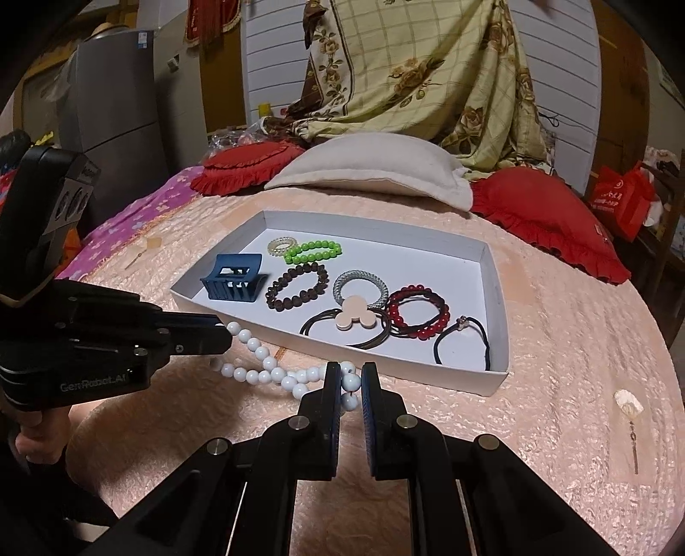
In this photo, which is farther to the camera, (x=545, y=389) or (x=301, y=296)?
(x=301, y=296)

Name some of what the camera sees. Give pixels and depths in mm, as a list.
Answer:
- tray (498, 299): 232 mm

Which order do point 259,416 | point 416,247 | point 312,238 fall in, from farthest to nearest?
point 312,238 > point 416,247 > point 259,416

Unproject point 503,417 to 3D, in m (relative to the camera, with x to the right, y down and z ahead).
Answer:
(0.126, 0.090, 0.168)

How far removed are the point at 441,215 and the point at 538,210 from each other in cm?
19.9

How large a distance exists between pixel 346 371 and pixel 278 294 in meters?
0.174

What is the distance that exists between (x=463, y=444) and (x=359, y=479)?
0.106 metres

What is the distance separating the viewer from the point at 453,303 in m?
0.265

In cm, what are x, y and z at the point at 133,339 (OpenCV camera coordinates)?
(-10.3, 1.7, 9.7)

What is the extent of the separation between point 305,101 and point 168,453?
1.206 metres

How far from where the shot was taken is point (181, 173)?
762mm

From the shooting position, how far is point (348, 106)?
33.27 inches

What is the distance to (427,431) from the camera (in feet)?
0.235

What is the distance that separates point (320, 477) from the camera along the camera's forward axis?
6.6 cm

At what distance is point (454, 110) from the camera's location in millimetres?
706

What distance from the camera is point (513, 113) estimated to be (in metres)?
0.621

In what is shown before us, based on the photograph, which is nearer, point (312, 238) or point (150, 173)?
point (312, 238)

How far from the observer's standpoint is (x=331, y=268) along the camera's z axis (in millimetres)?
312
